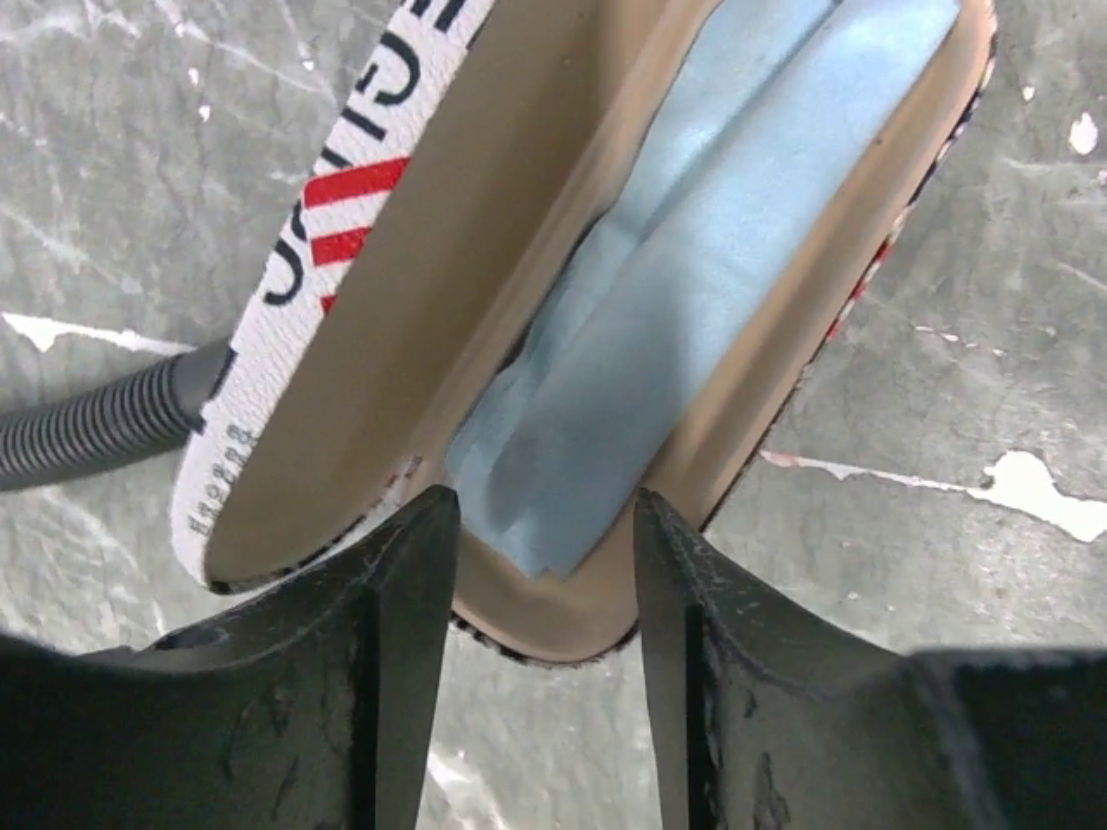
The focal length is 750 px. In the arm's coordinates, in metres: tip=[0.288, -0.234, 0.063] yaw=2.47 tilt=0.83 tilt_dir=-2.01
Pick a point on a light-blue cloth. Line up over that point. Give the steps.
Light-blue cloth: at (689, 260)
Spot straight below the gripper: (557, 496)
Offset right in the image ~ 0.026 m
Offset up in the image ~ 0.049 m
Image right, in the arm's axes = (cos(yaw), sin(yaw)) = (cos(2.47), sin(2.47)) = (-0.783, 0.622)
Image up, in the arm's axes = (-sin(yaw), cos(yaw)) = (-0.622, -0.783)
Move = offset right * image right + offset up * image up = 0.026 * (-0.783, 0.622) + 0.049 * (-0.622, -0.783) = (-0.051, -0.022) m
Goal = tip + move = (0.288, -0.234) + (-0.051, -0.022) = (0.237, -0.256) m
Length of the move = sqrt((-0.051)**2 + (-0.022)**2) = 0.056 m
Already lined up (within 0.02 m)? 0.056 >= 0.02, so no
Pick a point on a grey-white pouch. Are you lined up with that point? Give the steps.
Grey-white pouch: at (343, 242)
Spot straight below the gripper: (557, 496)
Offset right in the image ~ -0.012 m
Offset up in the image ~ 0.044 m
Image right, in the arm's axes = (cos(yaw), sin(yaw)) = (cos(2.47), sin(2.47)) = (-0.783, 0.622)
Image up, in the arm's axes = (-sin(yaw), cos(yaw)) = (-0.622, -0.783)
Move = offset right * image right + offset up * image up = -0.012 * (-0.783, 0.622) + 0.044 * (-0.622, -0.783) = (-0.018, -0.042) m
Goal = tip + move = (0.288, -0.234) + (-0.018, -0.042) = (0.270, -0.276) m
Length of the move = sqrt((-0.018)**2 + (-0.042)**2) = 0.046 m
Lined up (within 0.02 m)? 0.046 >= 0.02, so no
